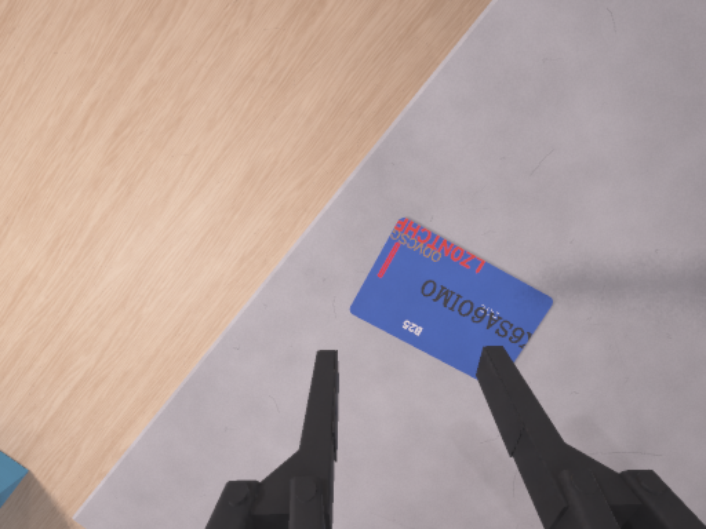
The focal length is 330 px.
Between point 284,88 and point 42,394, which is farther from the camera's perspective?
point 42,394

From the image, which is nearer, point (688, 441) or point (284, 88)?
point (688, 441)

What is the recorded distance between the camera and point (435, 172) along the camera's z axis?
5.96 inches

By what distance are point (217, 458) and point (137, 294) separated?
875mm

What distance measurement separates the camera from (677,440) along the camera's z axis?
170 mm

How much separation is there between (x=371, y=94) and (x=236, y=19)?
1.188 ft

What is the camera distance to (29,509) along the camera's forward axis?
1.006m

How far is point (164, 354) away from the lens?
0.913m

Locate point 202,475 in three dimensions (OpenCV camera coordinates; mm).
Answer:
(-83, 117, 180)

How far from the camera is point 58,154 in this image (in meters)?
0.833

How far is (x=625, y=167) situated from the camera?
0.489 ft

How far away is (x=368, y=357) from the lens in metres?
0.167

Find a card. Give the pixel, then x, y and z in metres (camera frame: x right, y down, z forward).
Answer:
(447, 299), at (0.046, 0.017, 0.160)

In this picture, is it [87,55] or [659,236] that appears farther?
[87,55]

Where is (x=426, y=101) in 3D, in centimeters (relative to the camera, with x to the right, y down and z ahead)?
(3.3, -7.3, 14.7)

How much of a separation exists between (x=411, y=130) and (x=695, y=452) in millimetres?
222

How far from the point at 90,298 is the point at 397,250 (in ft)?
3.437

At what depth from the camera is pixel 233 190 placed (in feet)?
2.744
